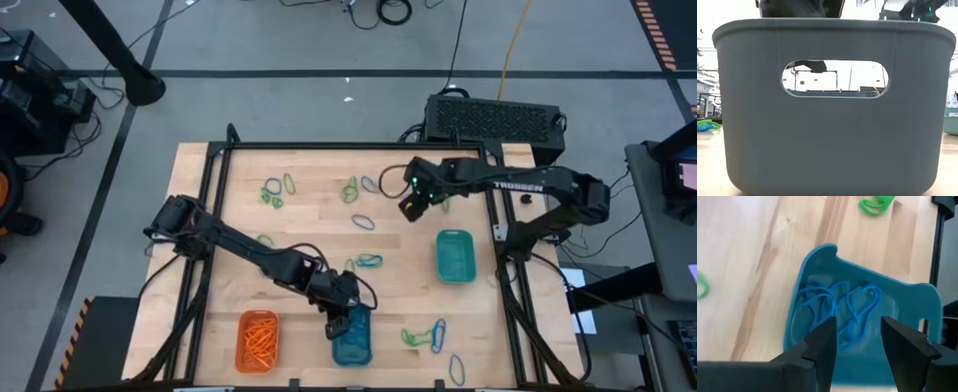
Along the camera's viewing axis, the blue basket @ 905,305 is 21.8 cm out.
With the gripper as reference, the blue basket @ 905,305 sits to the right.
